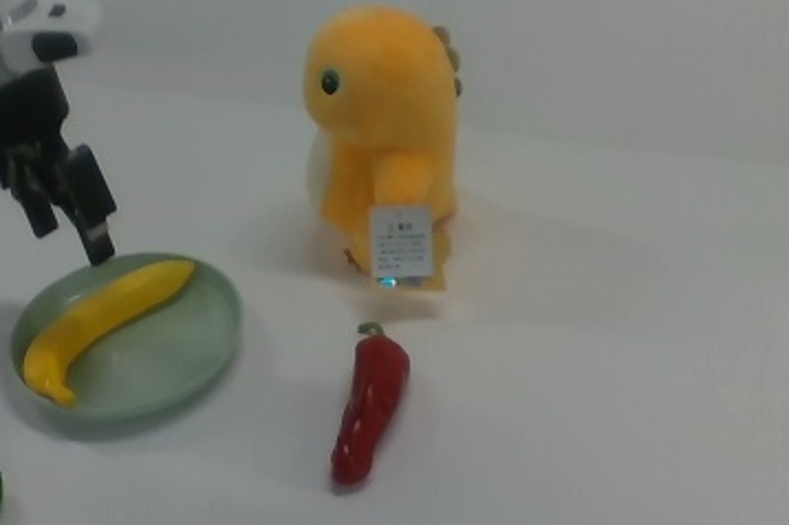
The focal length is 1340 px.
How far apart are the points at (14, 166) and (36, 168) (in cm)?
2.9
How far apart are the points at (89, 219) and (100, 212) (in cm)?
1.1
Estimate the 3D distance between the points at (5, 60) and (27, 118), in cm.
5.2
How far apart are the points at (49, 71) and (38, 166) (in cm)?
7.5
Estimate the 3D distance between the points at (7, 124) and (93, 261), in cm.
12.9
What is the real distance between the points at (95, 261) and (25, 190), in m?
0.102
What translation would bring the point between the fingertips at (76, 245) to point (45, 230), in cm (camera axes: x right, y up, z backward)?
-3.0, 1.1, -3.0
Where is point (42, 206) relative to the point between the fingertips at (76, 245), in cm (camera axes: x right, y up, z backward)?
-3.1, 3.2, -2.5
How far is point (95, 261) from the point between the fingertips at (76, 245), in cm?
5.0
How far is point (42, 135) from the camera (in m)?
1.012
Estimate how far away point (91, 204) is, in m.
1.039
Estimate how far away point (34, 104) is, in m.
1.002
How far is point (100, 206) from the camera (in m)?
1.019
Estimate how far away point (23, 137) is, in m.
1.007
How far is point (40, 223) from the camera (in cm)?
112.0
